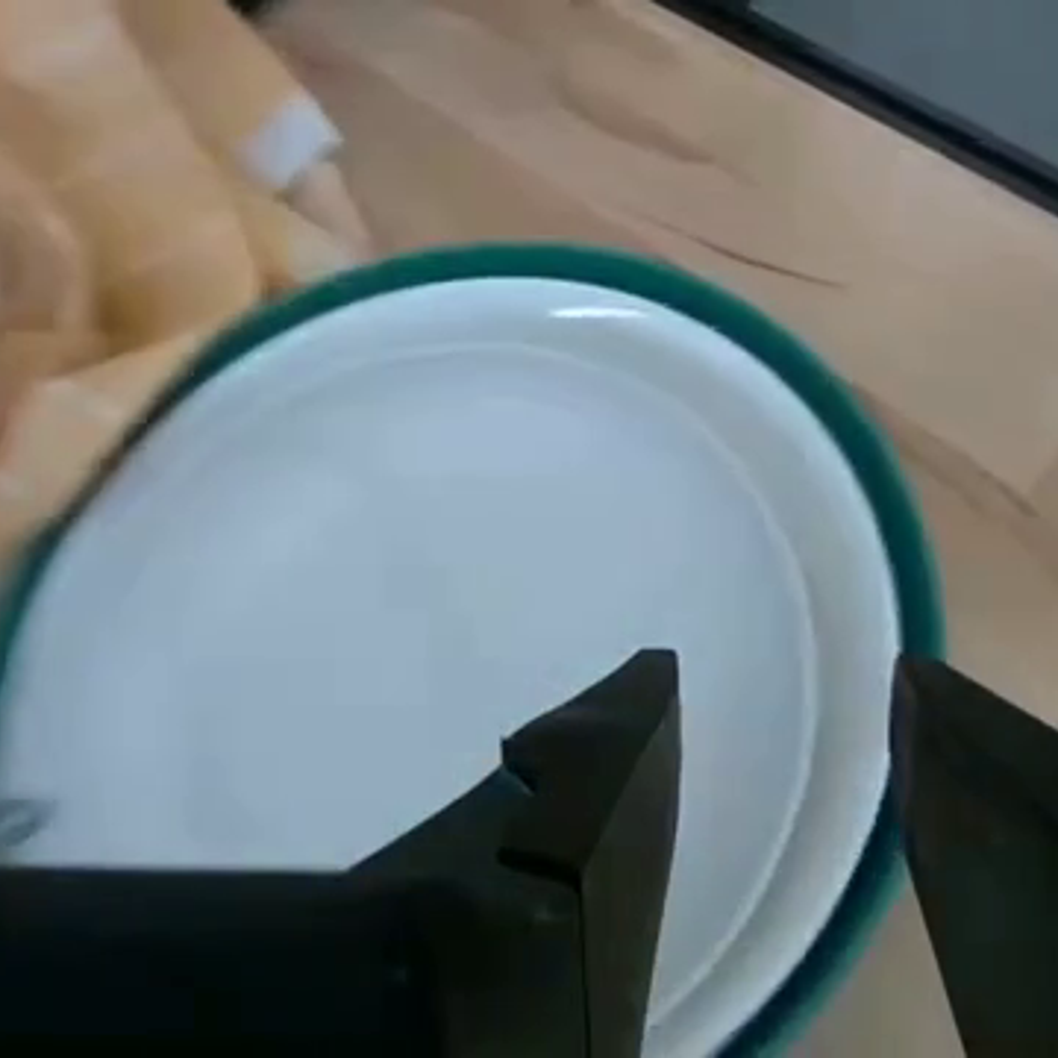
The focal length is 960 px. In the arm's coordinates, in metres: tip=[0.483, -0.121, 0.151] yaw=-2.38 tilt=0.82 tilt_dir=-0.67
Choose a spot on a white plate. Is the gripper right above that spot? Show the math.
White plate: pixel (498, 486)
Where the gripper would land: (796, 850)
Offset right in the image ≈ -0.079 m
Offset up in the image ≈ 0.104 m
Image right, in the arm's axes = (cos(yaw), sin(yaw)) = (cos(-2.38), sin(-2.38)) = (-0.724, -0.690)
Image up, in the arm's axes = (-sin(yaw), cos(yaw)) = (0.690, -0.724)
Move = offset right · image right + offset up · image up = -0.079 · (-0.724, -0.690) + 0.104 · (0.690, -0.724) = (0.129, -0.021) m
Target = tip + move = (0.483, -0.121) + (0.129, -0.021) = (0.612, -0.142) m
Distance to move = √(0.129² + (-0.021)²) = 0.131 m
Lined up (within 0.02 m)? 0.131 ≥ 0.02, so no
